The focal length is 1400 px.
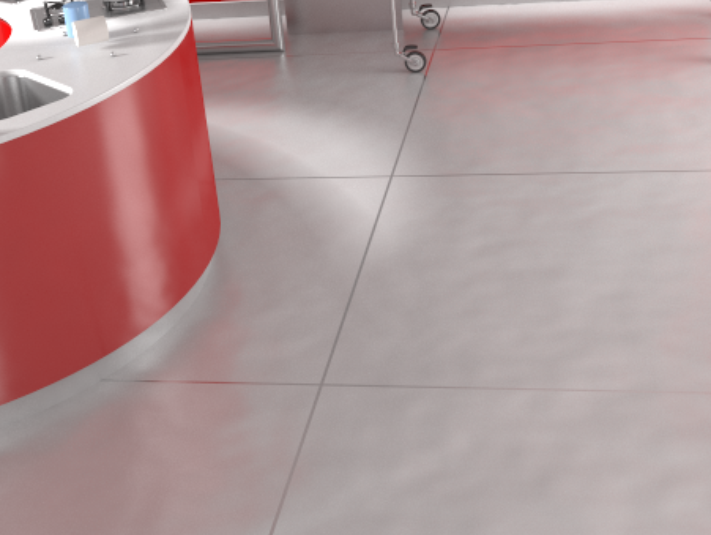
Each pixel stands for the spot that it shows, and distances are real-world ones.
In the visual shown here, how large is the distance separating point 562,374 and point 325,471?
2.55 feet

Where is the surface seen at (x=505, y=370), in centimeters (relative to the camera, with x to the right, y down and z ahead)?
(43, 29, 412)

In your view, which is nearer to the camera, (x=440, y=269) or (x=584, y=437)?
(x=584, y=437)

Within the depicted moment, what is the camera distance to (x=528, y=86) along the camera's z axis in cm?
618

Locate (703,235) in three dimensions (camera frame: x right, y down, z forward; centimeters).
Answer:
(115, -11, 476)

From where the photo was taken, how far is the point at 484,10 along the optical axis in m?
7.23

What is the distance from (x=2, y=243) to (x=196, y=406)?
74 centimetres

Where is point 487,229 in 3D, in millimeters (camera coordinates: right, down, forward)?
(460, -134, 4946)

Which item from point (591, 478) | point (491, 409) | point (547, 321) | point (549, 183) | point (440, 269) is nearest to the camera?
point (591, 478)

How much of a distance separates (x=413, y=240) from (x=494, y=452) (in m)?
1.30

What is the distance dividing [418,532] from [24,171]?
4.70 feet

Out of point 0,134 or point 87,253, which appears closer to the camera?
point 0,134

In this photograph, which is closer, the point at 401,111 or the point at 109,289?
the point at 109,289

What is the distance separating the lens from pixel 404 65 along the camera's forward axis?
6580 millimetres

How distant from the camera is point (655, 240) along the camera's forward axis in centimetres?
476

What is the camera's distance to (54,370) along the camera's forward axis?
4063mm

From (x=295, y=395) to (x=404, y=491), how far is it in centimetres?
57

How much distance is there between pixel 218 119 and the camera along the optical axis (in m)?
6.18

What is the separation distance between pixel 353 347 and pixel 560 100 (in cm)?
213

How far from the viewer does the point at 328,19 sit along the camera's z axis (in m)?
7.11

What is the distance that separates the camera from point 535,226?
4.94m

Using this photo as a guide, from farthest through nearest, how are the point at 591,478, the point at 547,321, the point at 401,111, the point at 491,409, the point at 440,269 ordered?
the point at 401,111 > the point at 440,269 > the point at 547,321 > the point at 491,409 > the point at 591,478

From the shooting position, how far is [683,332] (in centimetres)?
422
